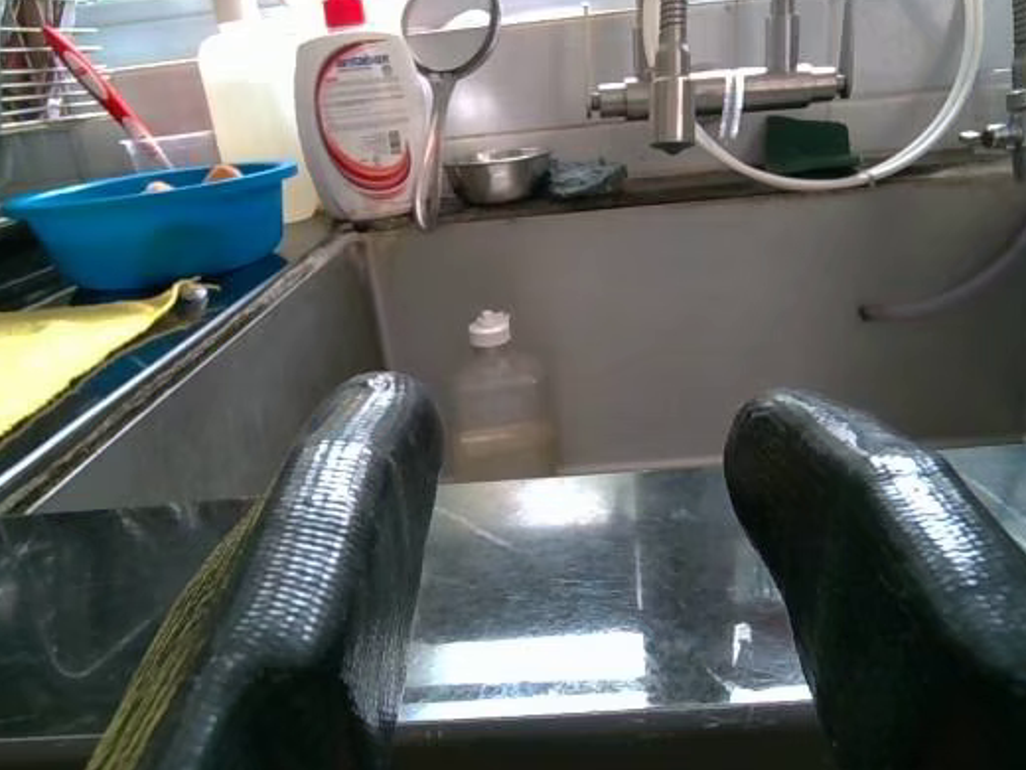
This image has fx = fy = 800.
Could you tell me the width of the smaller steel bowl near (490,178) (meters)? Use a full sentence.
Answer: A grasp on the smaller steel bowl near (490,178) requires a jaw opening of about 0.038 m.
Give the depth of the bottle near (500,431) relative to the camera. Report lengths in meters. Use a full sentence.
Answer: Along the camera's viewing axis, the bottle near (500,431) is 0.575 m out.
What would a ruler say the smaller steel bowl near (490,178) is, lengthwise (meters)? Use a full sentence.
Answer: Taking its longest dimension, the smaller steel bowl near (490,178) measures about 0.072 m.
